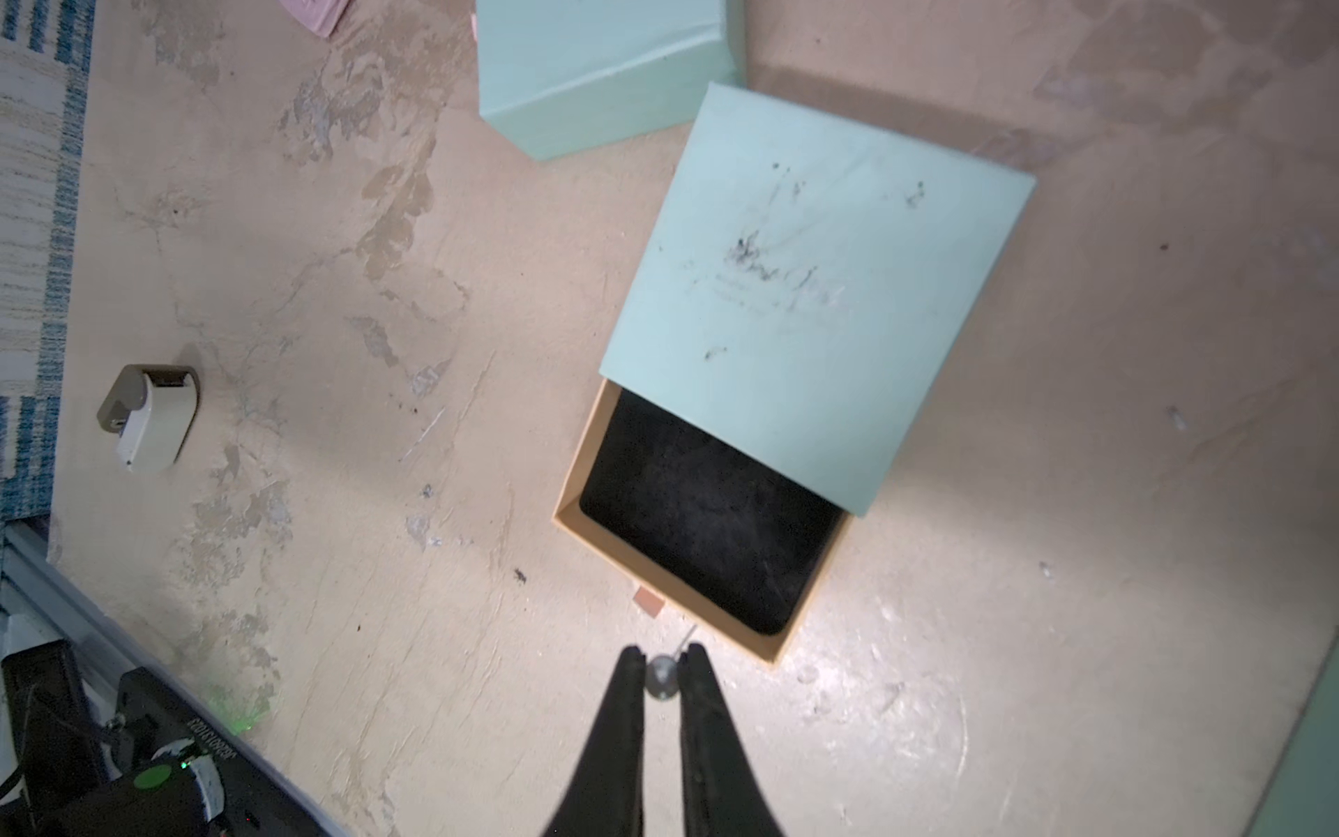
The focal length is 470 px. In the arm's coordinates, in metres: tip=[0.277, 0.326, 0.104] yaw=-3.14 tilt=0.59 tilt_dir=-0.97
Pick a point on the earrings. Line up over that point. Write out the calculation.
Earrings: pixel (662, 679)
Spot straight below the gripper: (735, 579)
Offset right in the picture: about 0.002 m
Offset up in the picture: about 0.003 m
Picture right, in the arm's axes = (cos(yaw), sin(yaw)) = (cos(-3.14), sin(-3.14)) = (-1.000, -0.002)
Picture up, in the arm's axes = (-sin(yaw), cos(yaw)) = (0.002, -1.000)
Move = offset right * picture right + offset up * picture up = 0.002 * (-1.000, -0.002) + 0.003 * (0.002, -1.000) = (-0.002, -0.003) m
New position = tip + move = (0.277, 0.326) + (-0.002, -0.003) = (0.275, 0.323) m
Length of the move = sqrt((-0.002)^2 + (-0.003)^2) = 0.004 m
Already lined up (within 0.02 m)? 0.004 < 0.02, so yes
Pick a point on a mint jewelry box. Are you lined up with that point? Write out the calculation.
Mint jewelry box: pixel (811, 289)
Spot straight below the gripper: (735, 579)
Offset right in the picture: about 0.025 m
Offset up in the picture: about 0.085 m
Picture right, in the arm's axes = (cos(yaw), sin(yaw)) = (cos(-3.14), sin(-3.14)) = (-1.000, -0.002)
Picture up, in the arm's axes = (-sin(yaw), cos(yaw)) = (0.002, -1.000)
Move = offset right * picture right + offset up * picture up = 0.025 * (-1.000, -0.002) + 0.085 * (0.002, -1.000) = (-0.025, -0.085) m
New position = tip + move = (0.277, 0.326) + (-0.025, -0.085) = (0.252, 0.241) m
Length of the move = sqrt((-0.025)^2 + (-0.085)^2) = 0.089 m
Lined up (within 0.02 m)? 0.089 >= 0.02, so no
